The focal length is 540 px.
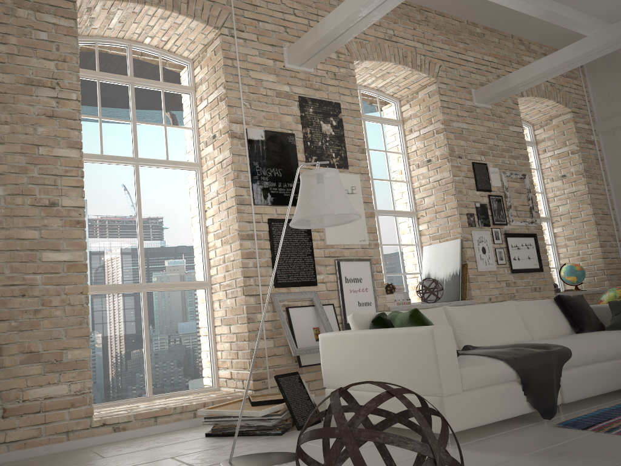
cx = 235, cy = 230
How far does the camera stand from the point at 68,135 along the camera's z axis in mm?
4460

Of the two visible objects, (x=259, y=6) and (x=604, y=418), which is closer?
(x=604, y=418)

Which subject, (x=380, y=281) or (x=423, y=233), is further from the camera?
(x=423, y=233)

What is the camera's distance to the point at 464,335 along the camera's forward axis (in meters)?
4.35

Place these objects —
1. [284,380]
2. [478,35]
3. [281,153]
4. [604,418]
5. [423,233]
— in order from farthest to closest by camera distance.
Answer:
[478,35] > [423,233] > [281,153] > [284,380] > [604,418]

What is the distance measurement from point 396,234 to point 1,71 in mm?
5065

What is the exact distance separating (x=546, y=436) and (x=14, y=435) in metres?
3.43

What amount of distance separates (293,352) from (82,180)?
7.70 ft

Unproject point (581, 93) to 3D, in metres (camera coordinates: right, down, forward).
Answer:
(5.72, -2.26, 8.96)

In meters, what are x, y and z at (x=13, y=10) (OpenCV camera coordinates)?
(-1.83, -1.81, 4.44)

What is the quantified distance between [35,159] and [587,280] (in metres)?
8.31

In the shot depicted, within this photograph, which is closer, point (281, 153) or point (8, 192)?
point (8, 192)

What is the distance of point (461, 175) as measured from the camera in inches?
273

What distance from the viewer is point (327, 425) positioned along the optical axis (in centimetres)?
204

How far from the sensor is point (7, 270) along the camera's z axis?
4.02 meters

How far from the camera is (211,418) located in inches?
157

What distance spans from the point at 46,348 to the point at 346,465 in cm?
236

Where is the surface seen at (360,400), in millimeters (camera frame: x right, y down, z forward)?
(835, 1143, 3626)

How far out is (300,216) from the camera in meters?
3.29

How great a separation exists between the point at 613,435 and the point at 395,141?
5083mm

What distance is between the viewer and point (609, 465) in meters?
2.47

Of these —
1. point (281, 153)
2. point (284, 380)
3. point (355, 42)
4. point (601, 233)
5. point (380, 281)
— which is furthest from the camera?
point (601, 233)

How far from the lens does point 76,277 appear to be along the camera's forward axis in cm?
426
